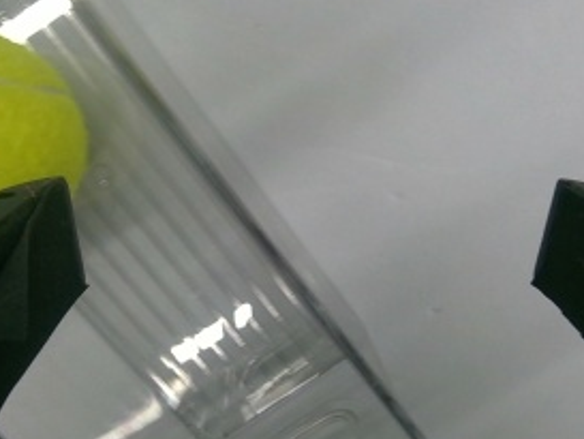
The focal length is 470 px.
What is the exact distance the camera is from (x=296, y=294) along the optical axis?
0.202 metres

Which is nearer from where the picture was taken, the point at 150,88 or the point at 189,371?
the point at 150,88

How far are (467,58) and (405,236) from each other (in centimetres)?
7.5

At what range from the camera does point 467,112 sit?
187 mm

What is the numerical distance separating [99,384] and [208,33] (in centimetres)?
15.8

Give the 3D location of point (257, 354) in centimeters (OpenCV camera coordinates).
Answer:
(-1.5, 6.0, 20.8)

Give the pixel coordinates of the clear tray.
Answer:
(264, 328)

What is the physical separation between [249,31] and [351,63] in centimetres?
4.1

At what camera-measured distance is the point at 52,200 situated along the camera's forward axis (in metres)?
0.080

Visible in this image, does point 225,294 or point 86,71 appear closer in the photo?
point 86,71

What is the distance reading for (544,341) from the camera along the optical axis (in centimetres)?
21.3

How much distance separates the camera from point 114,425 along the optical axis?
21.2 centimetres

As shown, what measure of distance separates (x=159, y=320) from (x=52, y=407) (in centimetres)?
6.6

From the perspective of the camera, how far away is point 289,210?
0.193m

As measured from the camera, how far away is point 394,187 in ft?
0.633

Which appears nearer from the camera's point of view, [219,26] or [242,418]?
[219,26]

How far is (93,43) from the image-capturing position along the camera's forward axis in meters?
0.173

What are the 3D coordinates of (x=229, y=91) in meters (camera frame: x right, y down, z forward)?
(-0.024, -0.050, 0.180)
